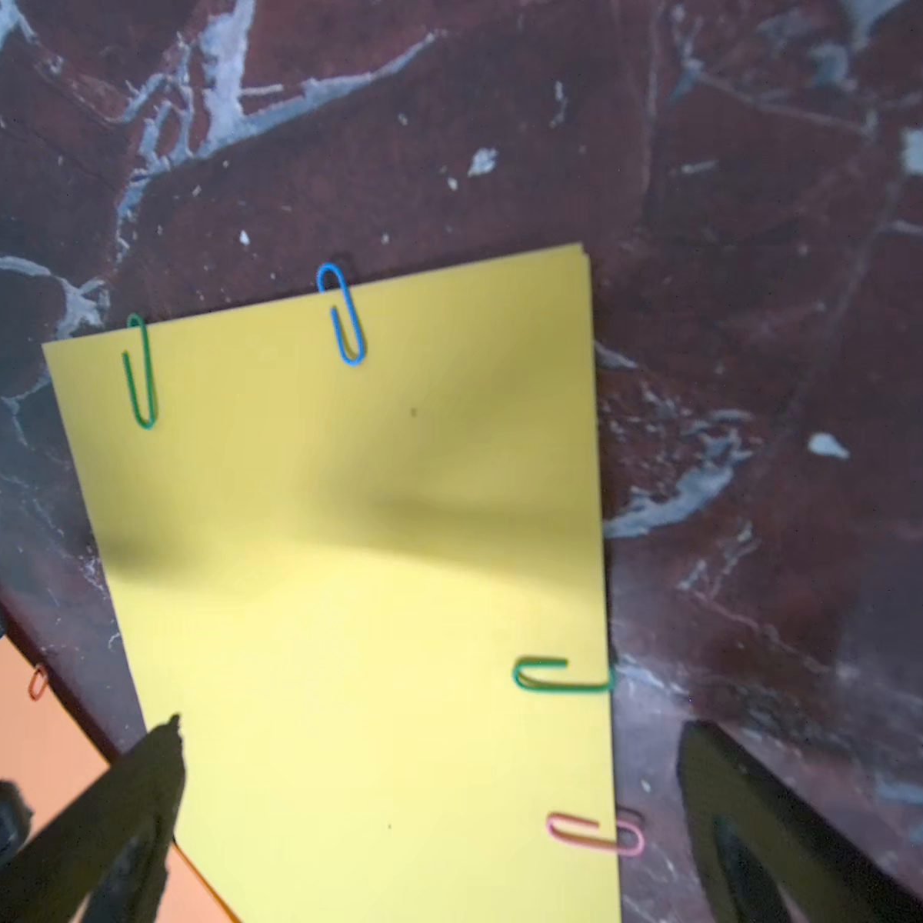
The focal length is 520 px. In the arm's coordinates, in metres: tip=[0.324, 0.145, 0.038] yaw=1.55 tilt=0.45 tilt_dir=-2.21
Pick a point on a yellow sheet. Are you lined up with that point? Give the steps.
Yellow sheet: pixel (359, 598)
Where the gripper would land: (476, 662)
Error right in the image ≈ -0.031 m
Error up in the image ≈ 0.009 m
Image right, in the arm's axes = (cos(yaw), sin(yaw)) = (cos(1.55), sin(1.55)) = (0.021, 1.000)
Image up, in the arm's axes = (-sin(yaw), cos(yaw)) = (-1.000, 0.021)
Move = error right × image right + error up × image up = -0.031 × (0.021, 1.000) + 0.009 × (-1.000, 0.021) = (-0.010, -0.031) m
Goal = tip + move = (0.324, 0.145) + (-0.010, -0.031) = (0.314, 0.114) m
Length of the move = √((-0.010)² + (-0.031)²) = 0.033 m
Lined up (within 0.02 m)? 0.033 ≥ 0.02, so no
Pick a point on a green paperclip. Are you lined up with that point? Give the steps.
Green paperclip: pixel (140, 371)
Where the gripper would land: (476, 662)
Error right in the image ≈ -0.095 m
Error up in the image ≈ 0.061 m
Image right, in the arm's axes = (cos(yaw), sin(yaw)) = (cos(1.55), sin(1.55)) = (0.021, 1.000)
Image up, in the arm's axes = (-sin(yaw), cos(yaw)) = (-1.000, 0.021)
Move = error right × image right + error up × image up = -0.095 × (0.021, 1.000) + 0.061 × (-1.000, 0.021) = (-0.063, -0.094) m
Goal = tip + move = (0.324, 0.145) + (-0.063, -0.094) = (0.261, 0.051) m
Length of the move = √((-0.063)² + (-0.094)²) = 0.113 m
Lined up (within 0.02 m)? 0.113 ≥ 0.02, so no
